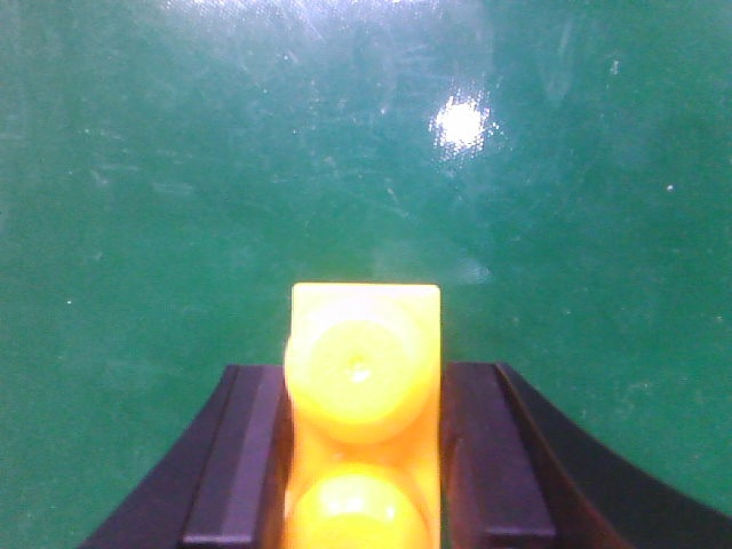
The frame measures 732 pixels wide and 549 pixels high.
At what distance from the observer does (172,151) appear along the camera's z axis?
169mm

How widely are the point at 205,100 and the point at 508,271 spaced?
0.104 metres

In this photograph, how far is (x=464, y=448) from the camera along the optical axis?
0.292 feet

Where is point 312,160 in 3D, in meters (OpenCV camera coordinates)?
(-0.015, -0.029, 0.168)

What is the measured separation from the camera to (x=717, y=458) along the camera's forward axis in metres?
0.160

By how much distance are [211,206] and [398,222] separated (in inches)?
2.18

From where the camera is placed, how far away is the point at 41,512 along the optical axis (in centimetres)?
16.5

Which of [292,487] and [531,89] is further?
[531,89]

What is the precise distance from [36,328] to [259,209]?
74mm

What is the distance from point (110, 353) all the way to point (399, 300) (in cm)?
10.0

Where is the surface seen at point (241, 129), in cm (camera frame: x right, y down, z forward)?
(-3.6, -3.8, 16.9)

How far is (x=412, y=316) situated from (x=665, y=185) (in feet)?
0.368

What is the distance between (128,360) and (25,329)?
0.032 metres

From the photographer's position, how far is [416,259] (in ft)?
0.536

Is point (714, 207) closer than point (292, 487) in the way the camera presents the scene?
No

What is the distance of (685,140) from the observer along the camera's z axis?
0.183 metres

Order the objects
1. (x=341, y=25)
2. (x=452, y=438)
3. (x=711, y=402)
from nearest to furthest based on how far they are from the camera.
(x=452, y=438) → (x=711, y=402) → (x=341, y=25)

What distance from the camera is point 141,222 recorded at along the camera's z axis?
168mm

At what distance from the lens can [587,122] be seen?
17.3 cm

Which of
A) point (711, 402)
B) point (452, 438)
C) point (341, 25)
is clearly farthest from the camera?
point (341, 25)

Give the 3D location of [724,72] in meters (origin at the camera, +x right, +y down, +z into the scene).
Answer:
(0.107, -0.055, 0.170)

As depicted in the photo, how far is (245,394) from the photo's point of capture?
3.96 inches

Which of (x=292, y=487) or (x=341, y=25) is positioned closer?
(x=292, y=487)
